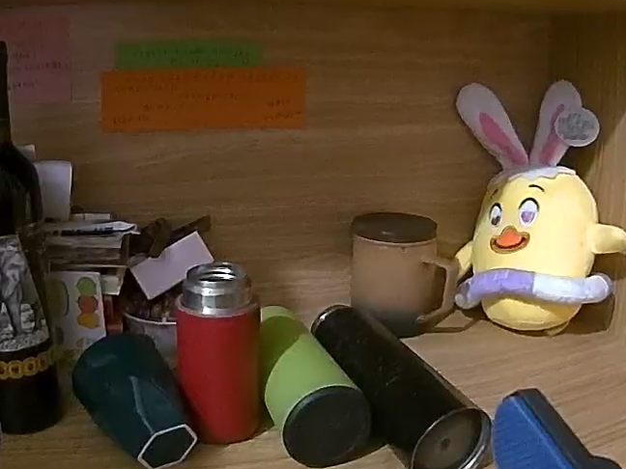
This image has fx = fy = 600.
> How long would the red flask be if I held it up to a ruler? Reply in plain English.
I make the red flask about 13.7 cm.
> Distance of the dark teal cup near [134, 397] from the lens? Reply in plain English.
Roughly 39.6 cm.
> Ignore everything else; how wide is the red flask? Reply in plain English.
The red flask: about 5.9 cm.
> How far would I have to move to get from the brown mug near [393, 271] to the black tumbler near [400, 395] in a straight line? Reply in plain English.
approx 20.8 cm
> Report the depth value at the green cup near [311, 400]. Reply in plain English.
It's roughly 37.9 cm from the lens.
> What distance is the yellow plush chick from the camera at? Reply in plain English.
I'd estimate 54.7 cm.
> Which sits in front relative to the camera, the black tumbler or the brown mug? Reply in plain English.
The black tumbler is closest.
